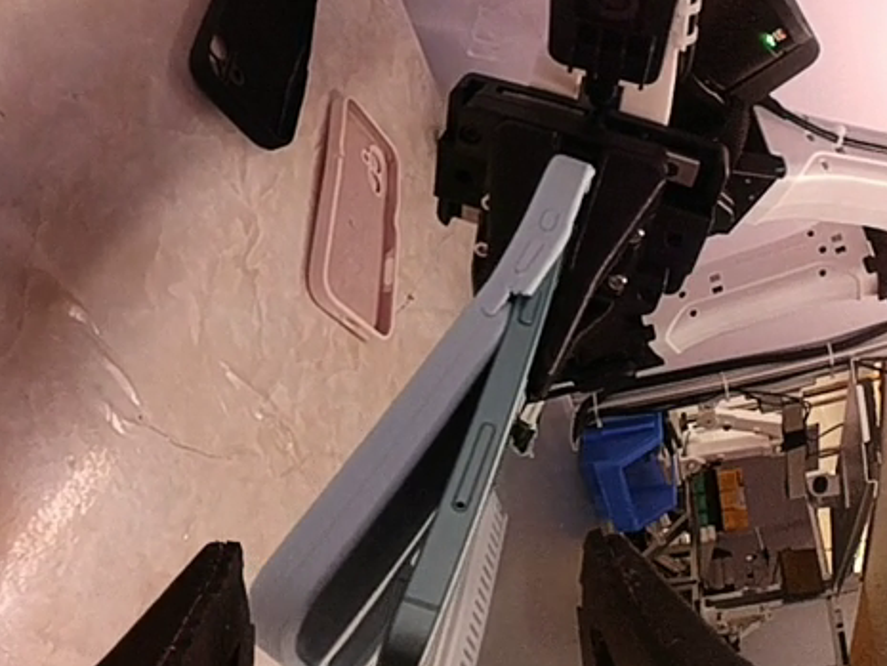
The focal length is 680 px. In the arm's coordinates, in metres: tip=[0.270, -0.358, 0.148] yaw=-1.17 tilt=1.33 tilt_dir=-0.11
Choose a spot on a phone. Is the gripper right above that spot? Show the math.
Phone: pixel (248, 56)
Going straight down, the gripper lands at: (285, 574)
Error right in the picture ≈ 0.081 m (measured in the arm's xy plane; from this camera angle, the point appears left of the landing spot)
Error up in the picture ≈ 0.256 m
Picture right, in the arm's axes = (cos(yaw), sin(yaw)) = (cos(-1.17), sin(-1.17)) = (0.390, -0.921)
Picture up, in the arm's axes = (-sin(yaw), cos(yaw)) = (0.921, 0.390)
Move = error right × picture right + error up × picture up = 0.081 × (0.390, -0.921) + 0.256 × (0.921, 0.390) = (0.267, 0.025) m
Goal = tip + move = (0.270, -0.358) + (0.267, 0.025) = (0.537, -0.333) m
Distance to move = √(0.267² + 0.025²) = 0.268 m
Lined up (within 0.02 m)? 0.268 ≥ 0.02, so no
